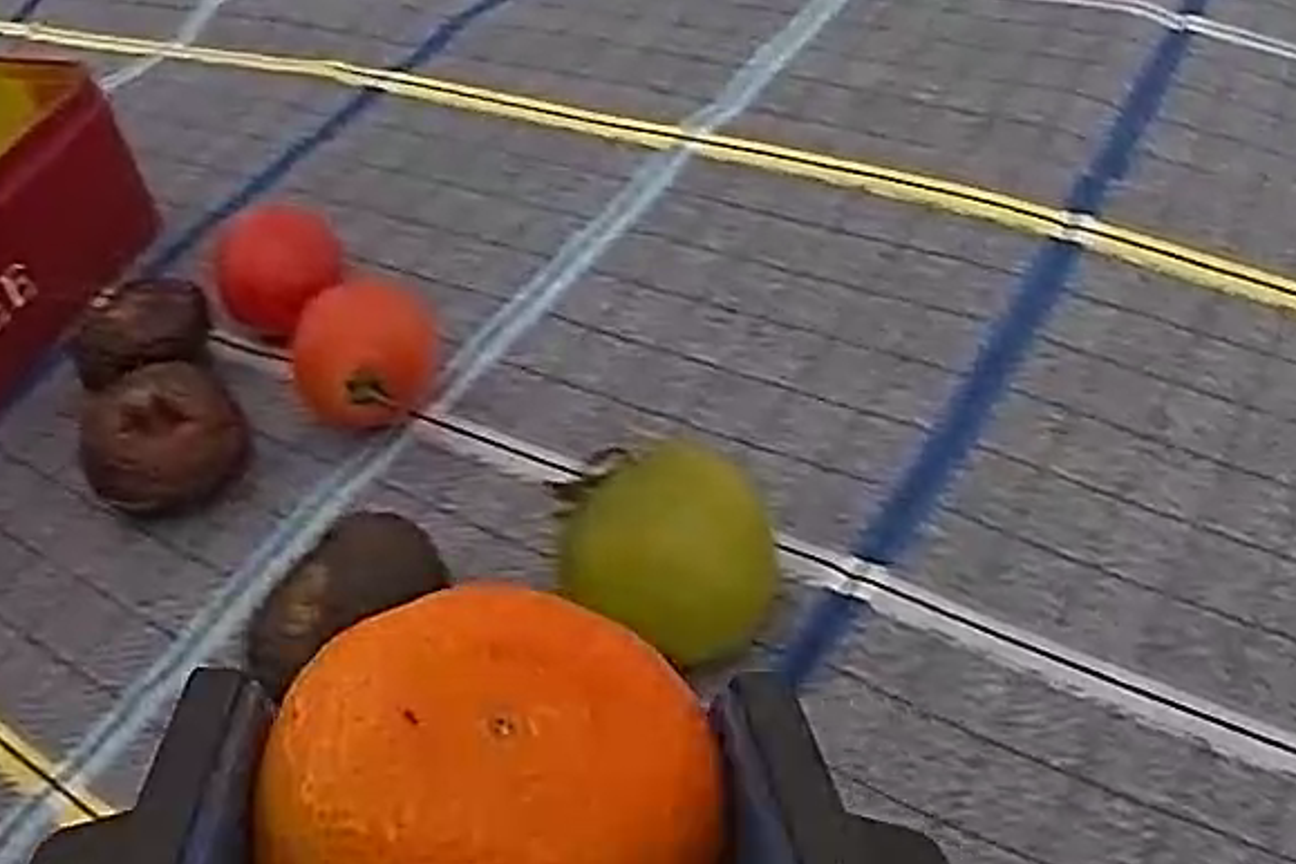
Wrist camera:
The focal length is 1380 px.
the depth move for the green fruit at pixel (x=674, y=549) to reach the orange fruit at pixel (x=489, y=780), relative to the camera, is closer
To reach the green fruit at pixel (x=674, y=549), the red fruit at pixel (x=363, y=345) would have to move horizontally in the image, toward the right.
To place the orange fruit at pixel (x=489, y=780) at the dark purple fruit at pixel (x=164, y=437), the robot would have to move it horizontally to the left in the image.
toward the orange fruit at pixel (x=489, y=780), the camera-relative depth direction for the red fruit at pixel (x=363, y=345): closer
